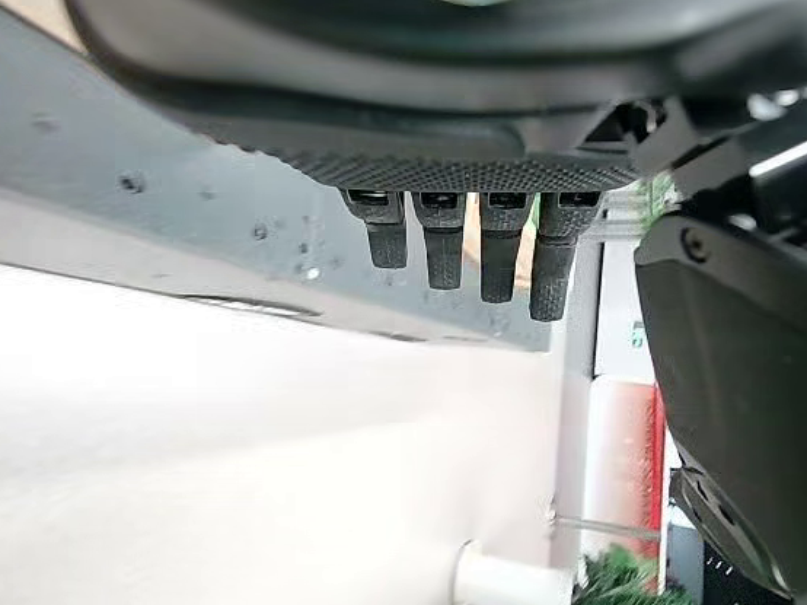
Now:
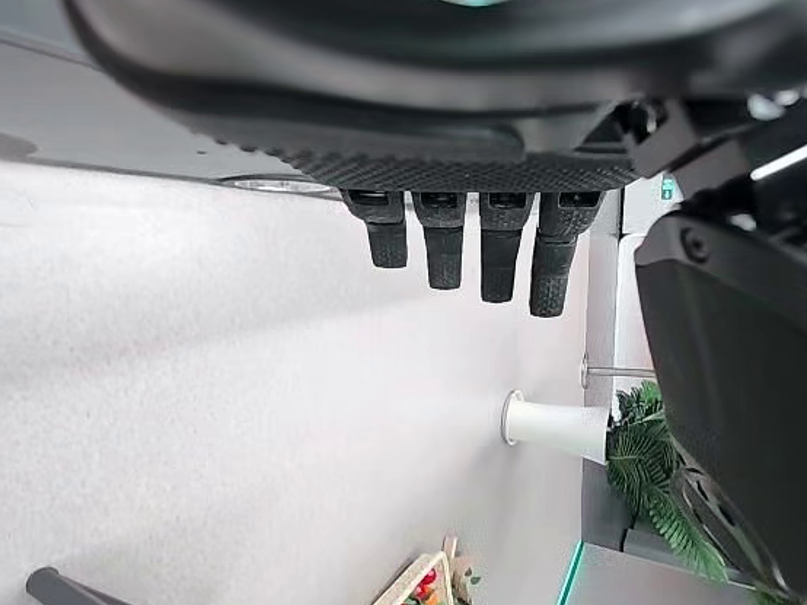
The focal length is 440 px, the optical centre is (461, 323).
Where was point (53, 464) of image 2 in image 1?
out of view
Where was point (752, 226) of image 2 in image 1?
on the gripper
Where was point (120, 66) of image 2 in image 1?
on the gripper
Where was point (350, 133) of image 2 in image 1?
on the gripper
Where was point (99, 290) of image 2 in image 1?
[26, 402]
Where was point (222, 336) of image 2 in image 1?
[150, 461]
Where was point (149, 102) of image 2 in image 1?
on the gripper
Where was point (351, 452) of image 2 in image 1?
out of view
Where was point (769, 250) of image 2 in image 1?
on the gripper
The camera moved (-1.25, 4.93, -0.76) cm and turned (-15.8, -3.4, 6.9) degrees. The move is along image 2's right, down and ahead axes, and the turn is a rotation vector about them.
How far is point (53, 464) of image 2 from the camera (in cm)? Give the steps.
In image 1: out of view, so can't triangulate
Estimated depth: about 56.1 cm
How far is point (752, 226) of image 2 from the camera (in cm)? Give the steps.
In image 1: it moves with the camera, so can't triangulate
Estimated depth: about 5.5 cm
